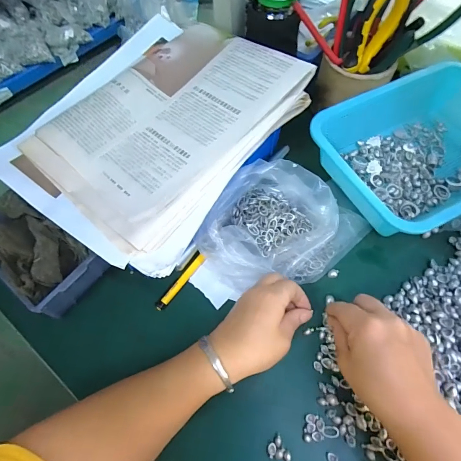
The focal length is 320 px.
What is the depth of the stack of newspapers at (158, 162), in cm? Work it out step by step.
Edges: (241, 37), (86, 247)
Physical size ≈ 28.4 cm
Size in pixels = √((241 - 86)² + (247 - 37)²) = 261 px
Depth = focal length · physical size / size in pixels = 320 · 28.4 / 261 = 34.8 cm
